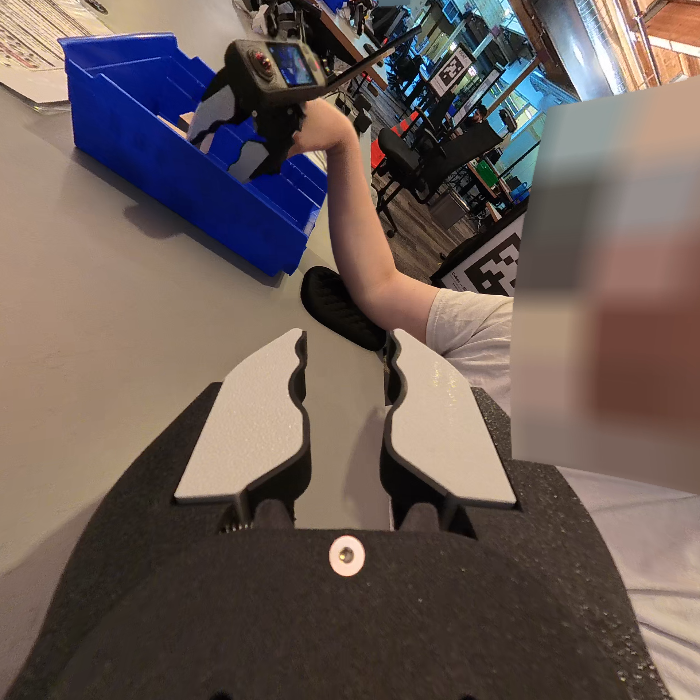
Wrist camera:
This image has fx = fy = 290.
Find the depth of the spot at pixel 342,286.
(A) 255 mm
(B) 1137 mm
(C) 538 mm
(D) 121 mm

(C) 538 mm

Is the spot at pixel 636,570 nearer than 150 mm to the camera or not?
(A) Yes
(B) No

(B) No

Work out whether the spot at pixel 100,27 or the spot at pixel 528,496 is the more distant one.
(A) the spot at pixel 100,27
(B) the spot at pixel 528,496

(A) the spot at pixel 100,27

Work out how far the spot at pixel 335,299 is from the camera's viewpoint.
(A) 1086 mm
(B) 504 mm

(B) 504 mm

